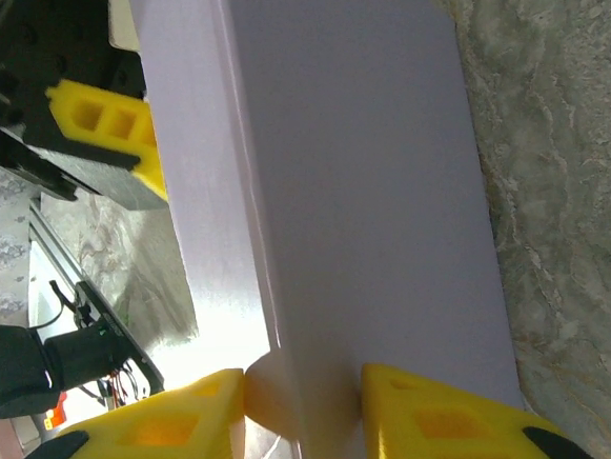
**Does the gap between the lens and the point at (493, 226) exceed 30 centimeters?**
no

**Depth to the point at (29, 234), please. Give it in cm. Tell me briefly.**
Somewhere near 66.5 centimeters.

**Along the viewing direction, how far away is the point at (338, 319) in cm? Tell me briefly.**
Depth: 9.4 centimeters.

